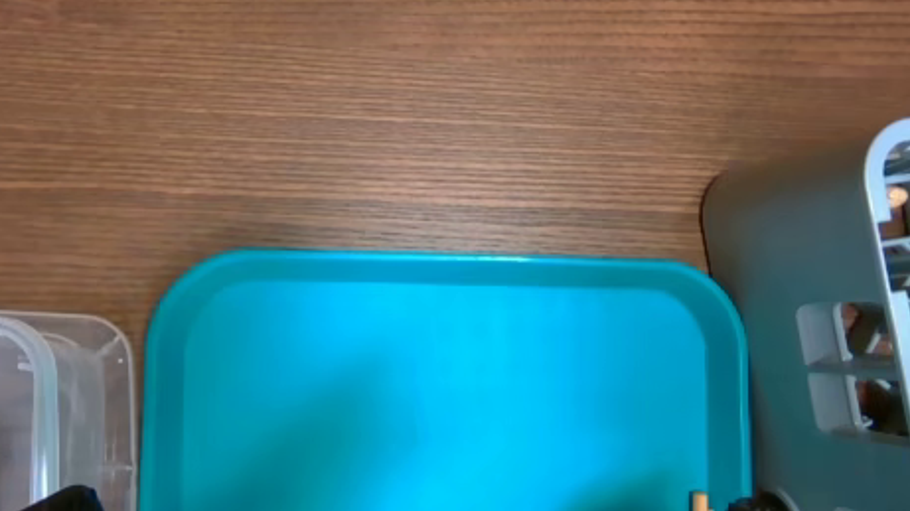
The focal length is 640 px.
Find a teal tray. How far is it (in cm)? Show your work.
Position in the image: (445, 423)
Edges: (145, 449), (747, 449)
Apparent size = 747 − 145 = 602 px
Real size ≈ 29.9 cm
Depth = focal length × real size ÷ apparent size = 640 × 29.9 ÷ 602 = 31.8 cm
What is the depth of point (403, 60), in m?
0.336
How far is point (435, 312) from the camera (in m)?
0.327
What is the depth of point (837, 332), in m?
0.291
